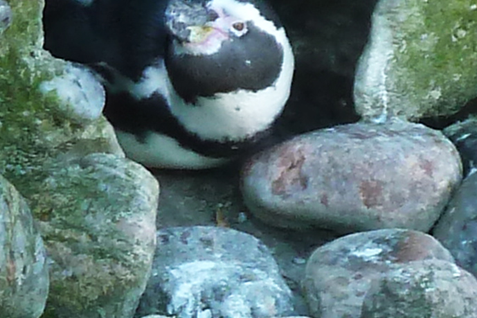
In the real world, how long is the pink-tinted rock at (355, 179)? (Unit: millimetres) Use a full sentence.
In the real world, the longest dimension of the pink-tinted rock at (355, 179) is about 182 mm.
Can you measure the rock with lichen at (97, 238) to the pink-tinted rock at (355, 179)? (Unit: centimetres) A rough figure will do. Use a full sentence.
The real-world distance between the rock with lichen at (97, 238) and the pink-tinted rock at (355, 179) is approximately 25 cm.
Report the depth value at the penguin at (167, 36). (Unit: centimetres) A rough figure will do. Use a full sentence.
The distance from the camera to the penguin at (167, 36) is 153 cm.
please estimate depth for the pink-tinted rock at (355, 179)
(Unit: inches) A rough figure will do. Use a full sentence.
In this image, the depth of the pink-tinted rock at (355, 179) is roughly 55 in.
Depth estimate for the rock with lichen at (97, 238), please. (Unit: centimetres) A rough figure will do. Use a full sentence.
The rock with lichen at (97, 238) has a depth from the camera of 127 cm.
